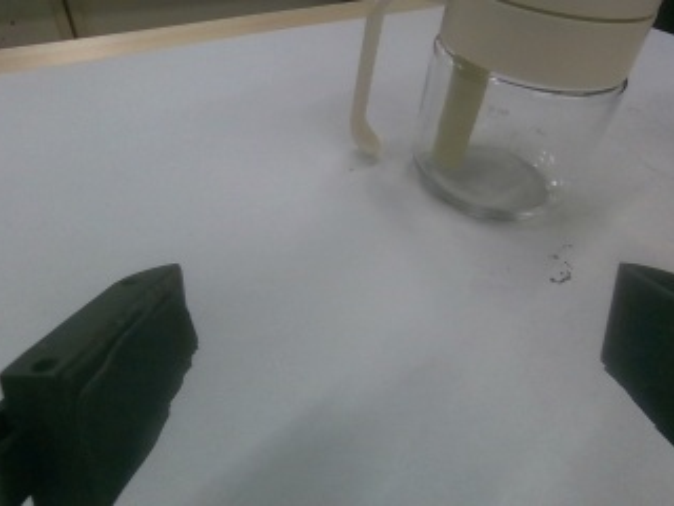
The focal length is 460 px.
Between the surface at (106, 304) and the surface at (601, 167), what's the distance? 28.1 cm
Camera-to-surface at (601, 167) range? 26.8 cm
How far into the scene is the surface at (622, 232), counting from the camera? 22.6 cm
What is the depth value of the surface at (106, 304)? 7.7 cm
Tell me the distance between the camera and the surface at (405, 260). 20.0 cm
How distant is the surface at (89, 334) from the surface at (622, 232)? 24.1 cm
